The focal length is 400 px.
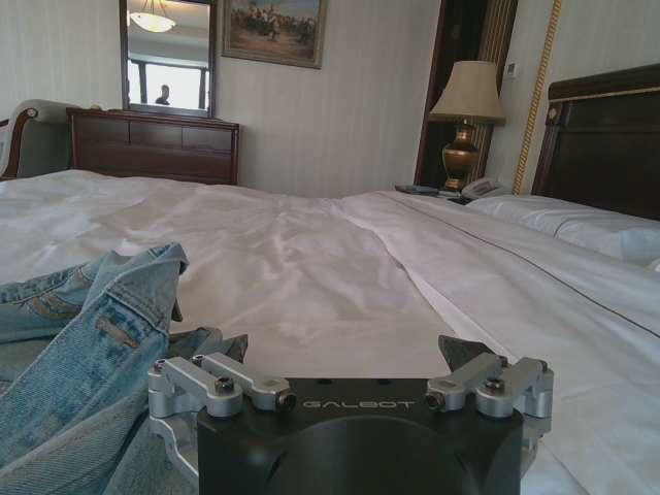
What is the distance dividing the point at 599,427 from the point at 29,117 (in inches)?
125.32

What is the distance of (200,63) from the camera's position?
3192 millimetres

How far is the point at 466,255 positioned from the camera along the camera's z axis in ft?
2.353

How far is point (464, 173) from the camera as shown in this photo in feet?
7.830

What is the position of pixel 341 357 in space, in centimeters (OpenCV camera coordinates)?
(1.8, 11.7, 44.3)

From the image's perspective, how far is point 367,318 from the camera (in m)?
0.562

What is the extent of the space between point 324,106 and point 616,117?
7.606 ft

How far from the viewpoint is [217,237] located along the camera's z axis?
2.791ft

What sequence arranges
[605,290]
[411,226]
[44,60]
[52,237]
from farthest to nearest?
[44,60], [411,226], [52,237], [605,290]

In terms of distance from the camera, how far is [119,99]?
10.481 feet

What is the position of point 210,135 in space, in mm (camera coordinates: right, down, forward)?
(-838, -839, 2936)

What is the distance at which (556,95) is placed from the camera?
1.825 meters

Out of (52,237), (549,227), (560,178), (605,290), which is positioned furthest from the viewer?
(560,178)

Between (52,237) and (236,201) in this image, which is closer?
(52,237)

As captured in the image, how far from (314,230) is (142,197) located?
1.720 ft

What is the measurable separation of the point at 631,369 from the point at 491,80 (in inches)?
85.43

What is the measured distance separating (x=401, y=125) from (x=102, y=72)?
247.4cm

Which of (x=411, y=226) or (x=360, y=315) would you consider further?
(x=411, y=226)

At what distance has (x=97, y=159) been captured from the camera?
286.6 centimetres

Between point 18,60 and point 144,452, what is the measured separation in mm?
3896

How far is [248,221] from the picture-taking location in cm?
109.2

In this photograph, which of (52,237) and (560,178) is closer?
(52,237)

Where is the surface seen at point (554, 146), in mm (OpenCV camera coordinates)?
(1051, -477, 1843)
